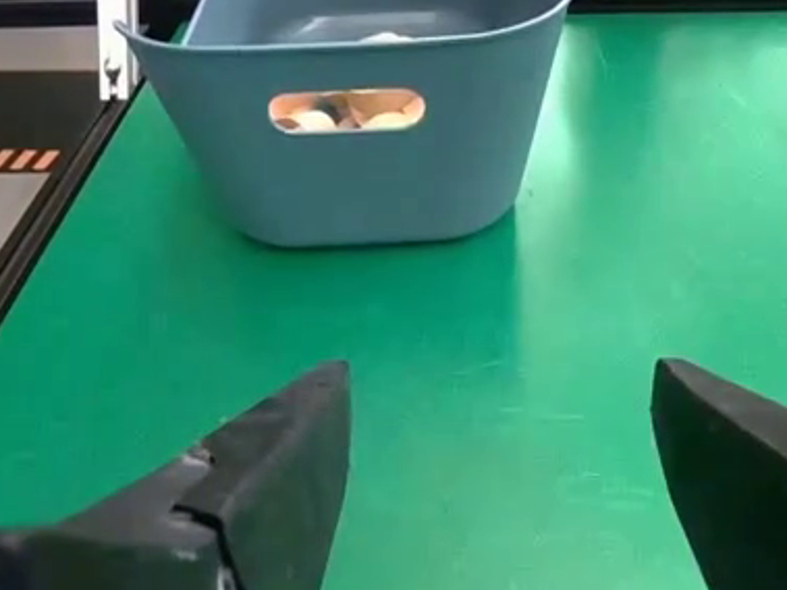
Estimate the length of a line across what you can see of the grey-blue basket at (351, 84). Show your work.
True span ≈ 16.2 cm
Edges: (148, 81), (549, 81)
Apparent span = 549 - 148 = 401 px
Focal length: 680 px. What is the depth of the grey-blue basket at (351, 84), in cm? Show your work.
Distance from the camera = focal length × true span / apparent span = 680 × 16.2 / 401 = 27.5 cm
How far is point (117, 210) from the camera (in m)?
0.368
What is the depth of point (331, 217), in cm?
31.8
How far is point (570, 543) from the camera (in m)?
0.238
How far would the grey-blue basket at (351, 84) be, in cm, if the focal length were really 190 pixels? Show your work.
Distance from the camera = focal length × true span / apparent span = 190 × 16.2 / 401 = 7.7 cm
